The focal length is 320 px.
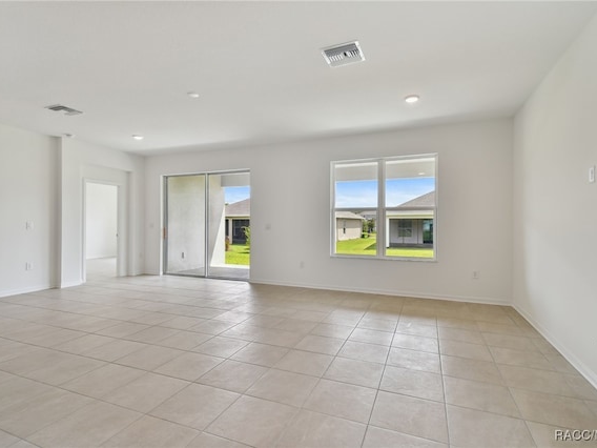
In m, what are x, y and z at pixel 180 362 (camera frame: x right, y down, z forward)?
(-1.04, 1.22, 2.76)

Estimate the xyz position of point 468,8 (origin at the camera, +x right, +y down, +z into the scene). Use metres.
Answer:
(1.23, -1.56, 2.30)

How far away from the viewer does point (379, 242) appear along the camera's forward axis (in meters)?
5.51

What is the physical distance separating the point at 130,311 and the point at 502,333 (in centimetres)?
467

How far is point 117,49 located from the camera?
283cm

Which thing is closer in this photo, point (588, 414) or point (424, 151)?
point (588, 414)

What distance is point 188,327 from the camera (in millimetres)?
3682

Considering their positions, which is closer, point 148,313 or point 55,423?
point 55,423

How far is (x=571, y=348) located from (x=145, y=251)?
783 cm

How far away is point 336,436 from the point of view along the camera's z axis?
1.81 m

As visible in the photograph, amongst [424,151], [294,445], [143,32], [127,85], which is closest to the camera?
[294,445]

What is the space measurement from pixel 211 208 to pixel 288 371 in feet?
17.2

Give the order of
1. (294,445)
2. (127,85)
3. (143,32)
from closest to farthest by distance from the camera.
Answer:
(294,445), (143,32), (127,85)

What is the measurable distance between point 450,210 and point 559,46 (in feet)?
8.62

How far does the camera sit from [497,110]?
14.5 feet

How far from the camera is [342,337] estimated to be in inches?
134

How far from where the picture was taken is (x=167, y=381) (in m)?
2.43

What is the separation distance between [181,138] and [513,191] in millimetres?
5632

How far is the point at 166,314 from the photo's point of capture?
4.20m

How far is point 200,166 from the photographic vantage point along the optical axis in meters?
7.05

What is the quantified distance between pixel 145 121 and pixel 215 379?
4.11 m

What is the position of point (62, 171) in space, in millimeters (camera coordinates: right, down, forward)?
(-4361, -960, 5783)

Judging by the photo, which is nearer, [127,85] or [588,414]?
[588,414]
